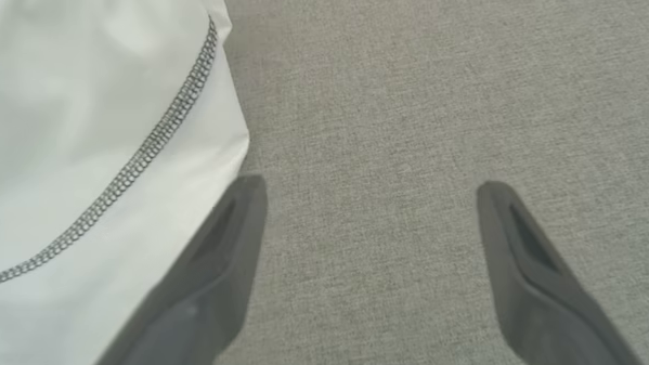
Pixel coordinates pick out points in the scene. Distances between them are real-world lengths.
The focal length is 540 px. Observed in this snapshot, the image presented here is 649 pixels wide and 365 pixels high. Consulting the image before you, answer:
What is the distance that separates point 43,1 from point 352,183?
133 millimetres

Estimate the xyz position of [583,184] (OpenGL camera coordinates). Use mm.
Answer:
(103, -1, -207)

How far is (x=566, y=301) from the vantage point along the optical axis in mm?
78

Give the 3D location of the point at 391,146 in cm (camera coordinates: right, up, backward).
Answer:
(3.0, 1.6, -23.6)

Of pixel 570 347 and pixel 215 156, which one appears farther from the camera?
pixel 215 156

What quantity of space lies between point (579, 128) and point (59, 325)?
8.53 inches

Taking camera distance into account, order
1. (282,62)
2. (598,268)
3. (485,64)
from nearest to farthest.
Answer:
(598,268) → (485,64) → (282,62)

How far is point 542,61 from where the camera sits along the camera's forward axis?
24.8 centimetres

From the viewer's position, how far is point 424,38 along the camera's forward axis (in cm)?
27.5

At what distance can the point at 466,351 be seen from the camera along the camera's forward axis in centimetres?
18.2

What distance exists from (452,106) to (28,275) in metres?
0.182

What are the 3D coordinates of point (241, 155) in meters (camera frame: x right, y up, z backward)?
(-0.037, 0.012, -0.244)

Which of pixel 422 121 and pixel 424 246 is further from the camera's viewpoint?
pixel 422 121

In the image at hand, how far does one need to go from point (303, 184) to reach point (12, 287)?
0.113 meters

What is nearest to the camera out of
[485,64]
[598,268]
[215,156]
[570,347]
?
[570,347]

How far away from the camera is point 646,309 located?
0.583ft

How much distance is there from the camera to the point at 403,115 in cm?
24.5

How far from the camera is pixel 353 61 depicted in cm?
27.5

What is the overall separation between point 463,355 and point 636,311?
6.1cm

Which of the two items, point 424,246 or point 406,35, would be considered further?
point 406,35

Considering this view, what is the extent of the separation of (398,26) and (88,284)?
194mm

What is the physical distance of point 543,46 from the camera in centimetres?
25.4

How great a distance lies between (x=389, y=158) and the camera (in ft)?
0.761
